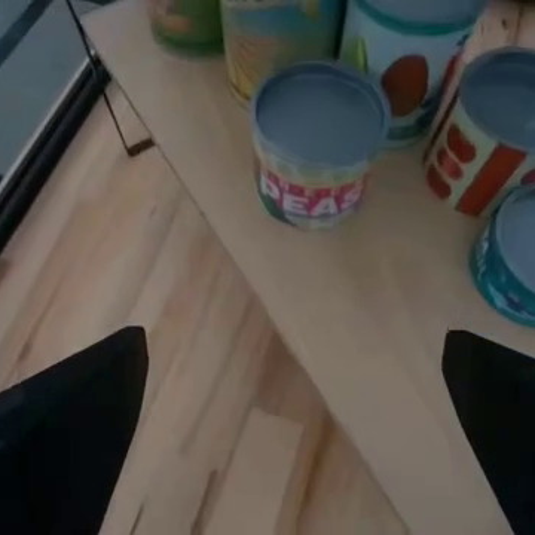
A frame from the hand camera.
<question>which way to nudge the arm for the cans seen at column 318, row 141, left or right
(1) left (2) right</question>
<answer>(2)</answer>
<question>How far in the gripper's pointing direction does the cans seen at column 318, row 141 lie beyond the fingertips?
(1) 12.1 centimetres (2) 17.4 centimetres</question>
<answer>(1)</answer>
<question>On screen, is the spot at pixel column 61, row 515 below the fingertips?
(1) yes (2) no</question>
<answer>(1)</answer>
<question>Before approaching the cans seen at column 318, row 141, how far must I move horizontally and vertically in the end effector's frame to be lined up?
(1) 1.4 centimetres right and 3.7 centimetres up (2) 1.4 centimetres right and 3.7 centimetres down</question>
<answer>(1)</answer>
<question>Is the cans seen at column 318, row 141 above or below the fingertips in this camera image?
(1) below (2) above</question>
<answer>(2)</answer>
